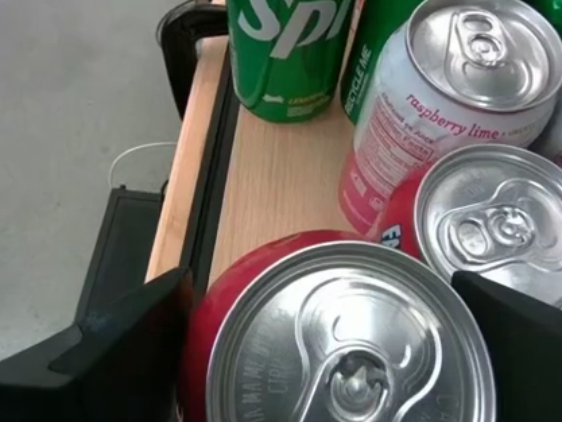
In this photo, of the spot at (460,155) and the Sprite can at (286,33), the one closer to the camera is the spot at (460,155).
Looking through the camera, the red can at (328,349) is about 3.1 inches away.
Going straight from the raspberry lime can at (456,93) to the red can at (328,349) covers 3.9 inches.
